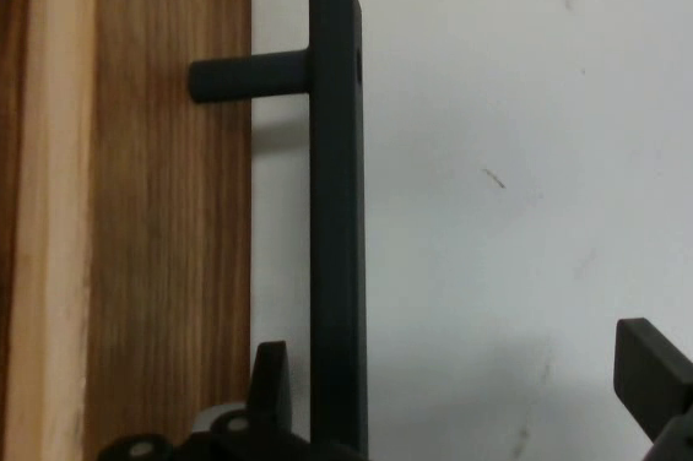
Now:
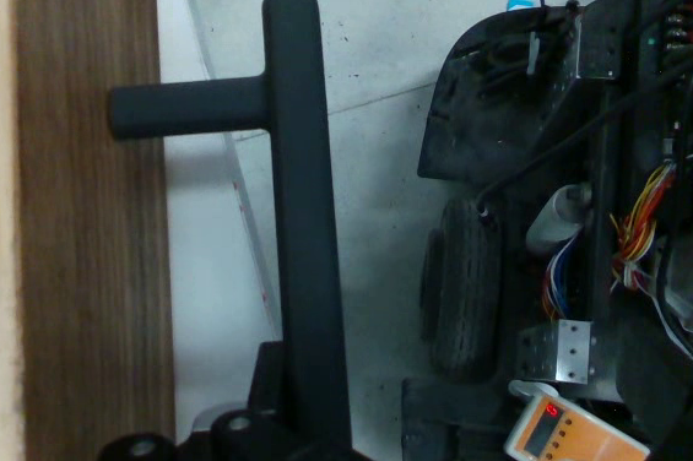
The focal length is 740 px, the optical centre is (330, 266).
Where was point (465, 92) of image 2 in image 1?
out of view
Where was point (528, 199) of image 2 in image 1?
out of view
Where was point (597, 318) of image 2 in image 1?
out of view
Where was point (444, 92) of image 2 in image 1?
out of view
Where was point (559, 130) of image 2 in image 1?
out of view
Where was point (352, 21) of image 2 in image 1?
out of view
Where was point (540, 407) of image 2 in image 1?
out of view
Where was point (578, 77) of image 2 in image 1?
out of view
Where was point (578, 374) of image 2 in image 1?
out of view
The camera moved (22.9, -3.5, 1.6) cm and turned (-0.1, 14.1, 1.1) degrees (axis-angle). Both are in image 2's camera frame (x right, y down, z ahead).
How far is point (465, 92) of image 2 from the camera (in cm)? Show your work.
Match in image 1: out of view, so can't triangulate
Depth ≈ 66.6 cm
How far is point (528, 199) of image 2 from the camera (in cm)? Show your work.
Match in image 1: out of view, so can't triangulate
Depth ≈ 64.8 cm
